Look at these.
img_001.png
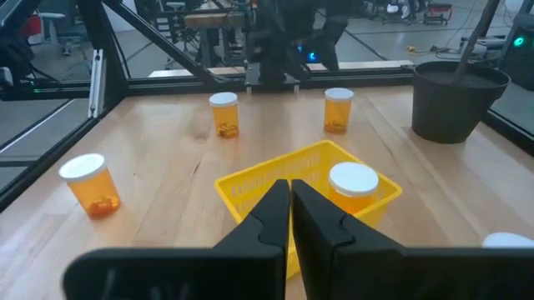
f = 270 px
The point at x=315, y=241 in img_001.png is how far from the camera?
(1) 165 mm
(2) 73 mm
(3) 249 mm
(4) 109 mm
(2) 73 mm
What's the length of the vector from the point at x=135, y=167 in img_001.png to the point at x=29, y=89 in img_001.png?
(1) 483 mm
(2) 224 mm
(1) 483 mm
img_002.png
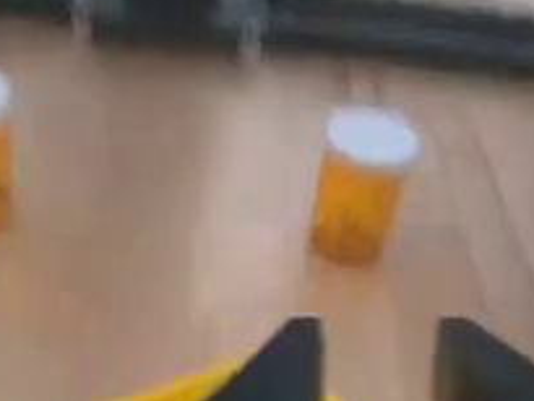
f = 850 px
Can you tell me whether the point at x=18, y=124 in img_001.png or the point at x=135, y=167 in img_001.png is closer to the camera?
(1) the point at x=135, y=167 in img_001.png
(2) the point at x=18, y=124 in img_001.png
(1) the point at x=135, y=167 in img_001.png
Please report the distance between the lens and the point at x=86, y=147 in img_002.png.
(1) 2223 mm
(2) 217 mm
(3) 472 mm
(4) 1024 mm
(3) 472 mm
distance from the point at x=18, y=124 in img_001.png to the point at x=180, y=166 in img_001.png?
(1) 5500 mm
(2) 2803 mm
(2) 2803 mm
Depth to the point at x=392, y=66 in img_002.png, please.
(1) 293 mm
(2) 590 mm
(2) 590 mm
